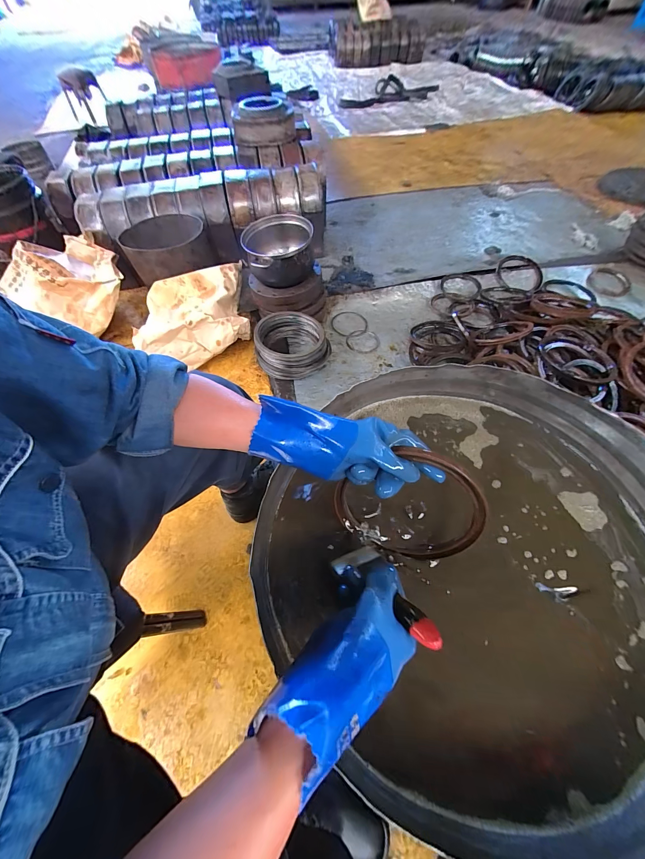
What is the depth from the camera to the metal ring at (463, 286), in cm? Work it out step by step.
Edges: (439, 287), (481, 287)
Physical size across the line of sight: about 16.3 cm
Size in the image = 481 - 439 = 42 px
Focal length: about 300 px
Depth = focal length * physical size / size in the image = 300 * 16.3 / 42 = 116.4 cm
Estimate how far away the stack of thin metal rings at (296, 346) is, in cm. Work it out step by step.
Edges: (254, 346), (330, 346)
Physical size across the line of sight: about 24.6 cm
Size in the image = 330 - 254 = 76 px
Depth = focal length * physical size / size in the image = 300 * 24.6 / 76 = 97.1 cm
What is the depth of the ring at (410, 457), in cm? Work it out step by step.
Edges: (333, 505), (486, 505)
Physical size across the line of sight: about 19.9 cm
Size in the image = 486 - 333 = 153 px
Depth = focal length * physical size / size in the image = 300 * 19.9 / 153 = 39.0 cm
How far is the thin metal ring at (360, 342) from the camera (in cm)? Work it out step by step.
Edges: (345, 341), (379, 341)
Physical size across the line of sight: about 12.2 cm
Size in the image = 379 - 345 = 34 px
Depth = focal length * physical size / size in the image = 300 * 12.2 / 34 = 107.6 cm
